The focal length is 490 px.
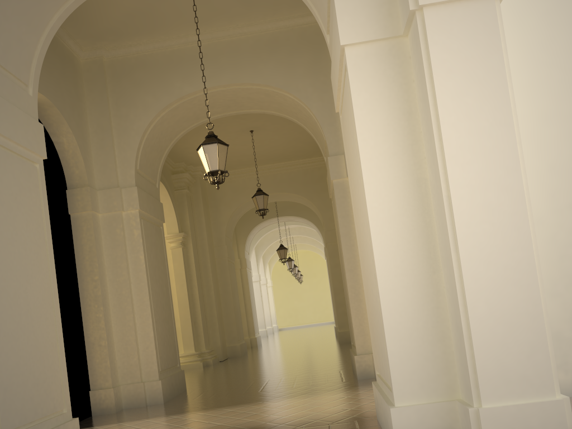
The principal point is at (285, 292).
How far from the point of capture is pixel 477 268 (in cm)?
375

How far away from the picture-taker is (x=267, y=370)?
1187 cm

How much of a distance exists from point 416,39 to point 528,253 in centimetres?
193

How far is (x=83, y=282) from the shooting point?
8.63 meters

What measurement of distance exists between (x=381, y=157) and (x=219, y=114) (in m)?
6.94

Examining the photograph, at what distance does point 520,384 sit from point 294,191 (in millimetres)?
14412

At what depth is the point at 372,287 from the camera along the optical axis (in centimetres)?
469

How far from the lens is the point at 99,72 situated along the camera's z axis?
9.05 m

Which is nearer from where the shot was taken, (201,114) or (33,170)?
(33,170)

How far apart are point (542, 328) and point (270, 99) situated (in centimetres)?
745

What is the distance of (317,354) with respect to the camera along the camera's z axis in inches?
558

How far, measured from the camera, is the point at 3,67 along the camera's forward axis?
17.5 feet

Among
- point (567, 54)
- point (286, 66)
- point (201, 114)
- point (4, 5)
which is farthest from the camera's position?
point (201, 114)

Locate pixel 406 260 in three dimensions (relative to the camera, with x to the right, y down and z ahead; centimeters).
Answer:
(103, -28, 419)

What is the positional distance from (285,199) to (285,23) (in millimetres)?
9699

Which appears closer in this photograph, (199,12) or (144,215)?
(199,12)

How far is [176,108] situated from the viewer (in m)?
9.31

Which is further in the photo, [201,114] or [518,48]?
[201,114]

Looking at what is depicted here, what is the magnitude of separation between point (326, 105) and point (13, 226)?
5.80m

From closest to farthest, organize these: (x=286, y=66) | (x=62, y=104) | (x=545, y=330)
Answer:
(x=545, y=330), (x=62, y=104), (x=286, y=66)

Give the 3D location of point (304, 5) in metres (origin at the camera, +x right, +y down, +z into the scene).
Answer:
(0.32, -5.00, 8.52)

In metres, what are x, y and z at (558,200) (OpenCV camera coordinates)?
(3.04, -1.03, 5.47)

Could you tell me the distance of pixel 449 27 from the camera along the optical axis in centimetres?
382
